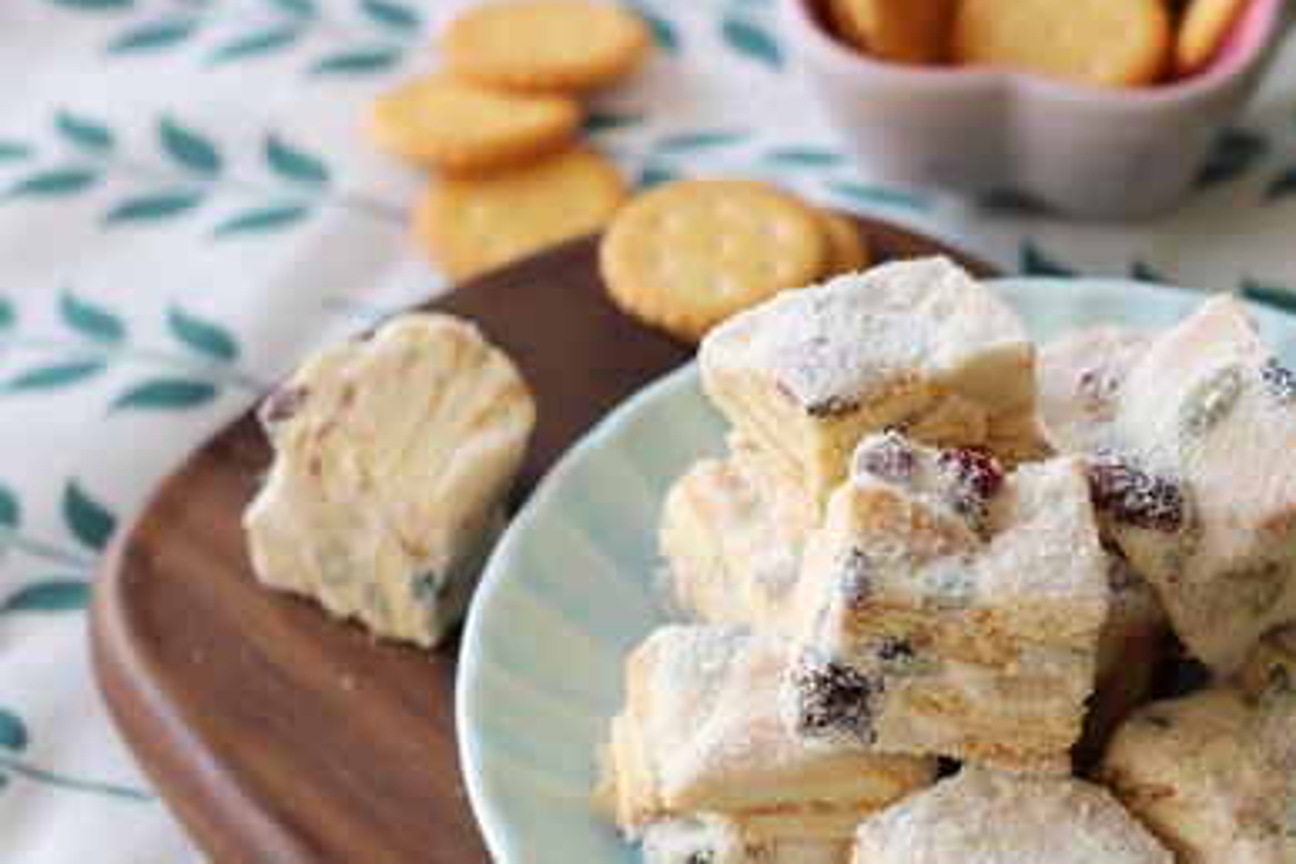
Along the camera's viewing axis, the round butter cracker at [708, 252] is 23.2 inches out.
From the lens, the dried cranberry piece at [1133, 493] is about 17.8 inches away.
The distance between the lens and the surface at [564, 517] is 20.3 inches.
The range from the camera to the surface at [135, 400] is 23.7 inches.
